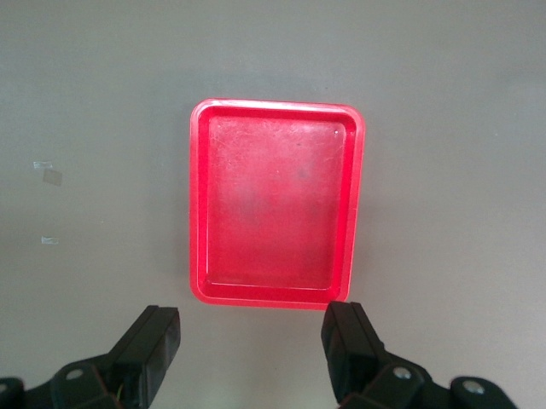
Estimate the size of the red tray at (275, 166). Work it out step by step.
Physical size ~ 33.0 cm
Opposite edges: (268, 306), (278, 102)
Size in the image = sqrt((278 - 268)**2 + (306 - 102)**2) = 204 px
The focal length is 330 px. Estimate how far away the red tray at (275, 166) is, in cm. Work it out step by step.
Distance from the camera = focal length * physical size / size in the image = 330 * 33.0 / 204 = 53.4 cm
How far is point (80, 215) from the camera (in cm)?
55.9
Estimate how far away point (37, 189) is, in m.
0.553
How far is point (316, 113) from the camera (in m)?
0.505
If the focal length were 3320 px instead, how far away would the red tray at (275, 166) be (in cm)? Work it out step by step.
Distance from the camera = focal length * physical size / size in the image = 3320 * 33.0 / 204 = 537.1 cm
